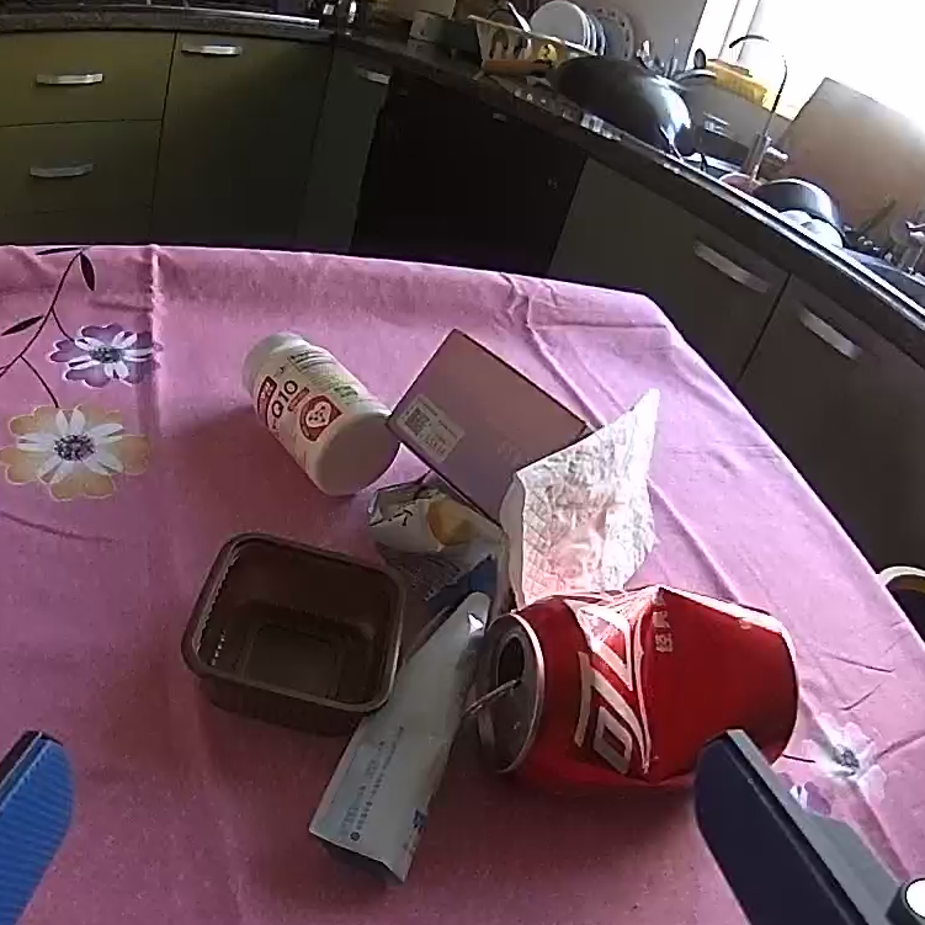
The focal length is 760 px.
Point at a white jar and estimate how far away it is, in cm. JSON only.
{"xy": [322, 428], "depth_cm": 32.1}
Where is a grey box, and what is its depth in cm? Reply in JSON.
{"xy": [488, 428], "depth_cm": 30.0}
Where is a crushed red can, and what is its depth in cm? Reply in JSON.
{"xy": [636, 698], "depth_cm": 23.2}
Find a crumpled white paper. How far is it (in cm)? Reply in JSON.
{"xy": [586, 501], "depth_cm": 28.5}
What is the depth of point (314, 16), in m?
1.608
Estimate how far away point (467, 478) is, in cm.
30.2
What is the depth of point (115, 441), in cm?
34.1
